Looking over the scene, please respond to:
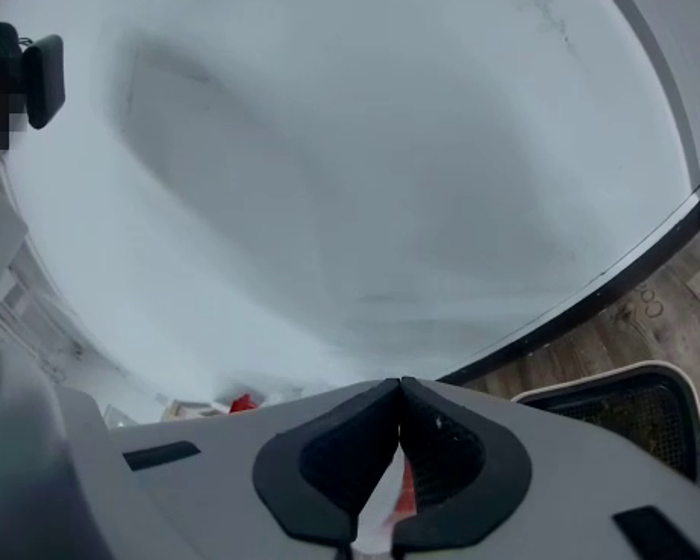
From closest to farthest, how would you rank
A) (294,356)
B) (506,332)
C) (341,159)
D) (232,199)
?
(341,159), (232,199), (506,332), (294,356)

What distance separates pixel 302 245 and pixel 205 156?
0.596 ft

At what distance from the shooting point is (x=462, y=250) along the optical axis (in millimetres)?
287

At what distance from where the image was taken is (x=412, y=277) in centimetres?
34.1

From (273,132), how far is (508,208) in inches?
11.48

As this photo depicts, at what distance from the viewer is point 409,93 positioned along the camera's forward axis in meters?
0.176

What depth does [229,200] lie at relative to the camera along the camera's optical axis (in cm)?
30.6

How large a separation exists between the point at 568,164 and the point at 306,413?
32.8 cm

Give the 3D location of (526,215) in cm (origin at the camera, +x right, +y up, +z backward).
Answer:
(21.9, 8.1, -22.7)

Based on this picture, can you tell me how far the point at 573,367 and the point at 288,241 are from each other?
0.563 metres

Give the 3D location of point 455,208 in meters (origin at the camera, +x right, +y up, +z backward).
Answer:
(0.125, 0.087, -0.248)

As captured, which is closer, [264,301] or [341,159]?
[341,159]

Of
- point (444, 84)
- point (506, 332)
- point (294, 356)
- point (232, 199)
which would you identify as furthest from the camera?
point (294, 356)

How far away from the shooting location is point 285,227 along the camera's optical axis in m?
0.322

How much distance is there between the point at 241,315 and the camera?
504 millimetres

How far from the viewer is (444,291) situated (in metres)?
0.347

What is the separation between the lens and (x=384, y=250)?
1.038 feet

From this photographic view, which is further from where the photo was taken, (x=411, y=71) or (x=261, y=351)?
(x=261, y=351)

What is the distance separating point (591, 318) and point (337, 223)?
1.656ft

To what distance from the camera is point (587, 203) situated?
0.187 meters

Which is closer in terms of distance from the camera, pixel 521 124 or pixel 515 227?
pixel 521 124

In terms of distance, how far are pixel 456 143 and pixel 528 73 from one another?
0.103 metres

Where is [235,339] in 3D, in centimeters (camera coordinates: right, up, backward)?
(-30.8, -15.9, -59.5)
